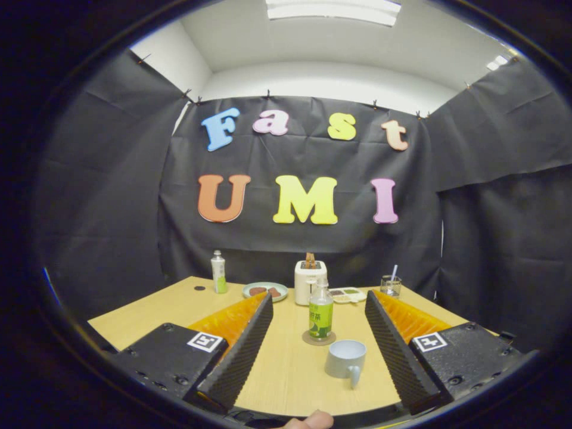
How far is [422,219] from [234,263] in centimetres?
113.8

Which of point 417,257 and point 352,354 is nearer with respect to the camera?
point 352,354

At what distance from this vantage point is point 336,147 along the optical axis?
1.062 m

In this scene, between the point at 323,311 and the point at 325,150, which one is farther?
the point at 325,150

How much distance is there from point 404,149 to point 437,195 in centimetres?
41.7

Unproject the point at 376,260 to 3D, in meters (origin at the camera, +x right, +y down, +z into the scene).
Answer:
(0.495, 0.297, 0.952)

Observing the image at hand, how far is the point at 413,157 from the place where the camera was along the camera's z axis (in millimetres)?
1002

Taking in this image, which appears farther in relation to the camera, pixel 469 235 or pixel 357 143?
pixel 357 143

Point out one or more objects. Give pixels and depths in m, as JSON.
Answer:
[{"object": "table", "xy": [174, 307], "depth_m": 0.515}]

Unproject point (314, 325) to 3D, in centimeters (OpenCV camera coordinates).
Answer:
(5.9, 33.1, 42.0)

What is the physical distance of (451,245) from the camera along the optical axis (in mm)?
824

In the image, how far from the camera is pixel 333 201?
1.019 metres

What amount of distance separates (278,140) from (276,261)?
79.5 centimetres

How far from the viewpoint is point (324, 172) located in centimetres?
105.0

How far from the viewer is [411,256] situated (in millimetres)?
944

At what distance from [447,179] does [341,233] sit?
31.20 inches

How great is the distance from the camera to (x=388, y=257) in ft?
3.141

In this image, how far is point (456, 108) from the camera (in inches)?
25.60
